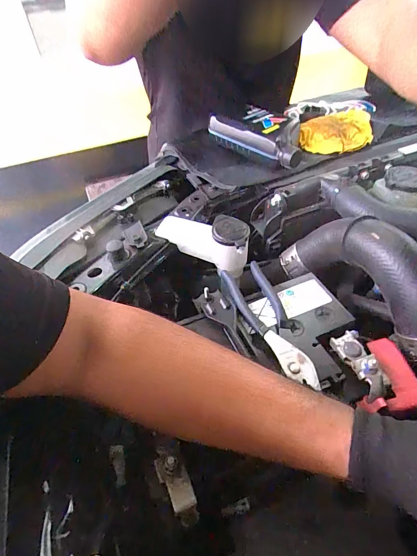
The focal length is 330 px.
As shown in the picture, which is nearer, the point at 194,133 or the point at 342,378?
the point at 342,378

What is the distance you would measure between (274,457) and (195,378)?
8.3cm

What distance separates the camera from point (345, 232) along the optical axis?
1.471 feet

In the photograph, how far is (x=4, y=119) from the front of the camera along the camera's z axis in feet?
4.77

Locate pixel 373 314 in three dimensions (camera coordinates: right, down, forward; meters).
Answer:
(0.249, 0.055, 0.497)

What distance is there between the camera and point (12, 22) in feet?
3.13

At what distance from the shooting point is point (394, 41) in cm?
67.4

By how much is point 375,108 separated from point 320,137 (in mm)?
371

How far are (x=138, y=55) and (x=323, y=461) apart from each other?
2.301ft

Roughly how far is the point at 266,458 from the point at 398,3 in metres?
0.73

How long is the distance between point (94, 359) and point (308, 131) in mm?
635

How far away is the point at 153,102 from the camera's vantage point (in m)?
0.73

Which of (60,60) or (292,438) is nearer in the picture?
(292,438)

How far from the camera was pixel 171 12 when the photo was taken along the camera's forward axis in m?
0.41

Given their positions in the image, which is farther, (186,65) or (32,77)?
(32,77)

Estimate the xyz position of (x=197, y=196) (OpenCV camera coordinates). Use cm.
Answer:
(-1.9, -14.1, 56.9)

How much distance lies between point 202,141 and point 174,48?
0.748 feet

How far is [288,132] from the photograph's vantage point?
0.59m

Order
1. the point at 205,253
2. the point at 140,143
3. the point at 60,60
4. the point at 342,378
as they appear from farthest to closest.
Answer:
the point at 140,143 > the point at 60,60 > the point at 205,253 > the point at 342,378

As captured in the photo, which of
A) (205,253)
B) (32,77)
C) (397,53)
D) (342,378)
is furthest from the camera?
(32,77)

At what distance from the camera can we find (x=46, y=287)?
26.4cm

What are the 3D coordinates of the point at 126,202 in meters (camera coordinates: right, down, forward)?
(-0.133, -0.121, 0.529)

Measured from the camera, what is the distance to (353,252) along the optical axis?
0.43m
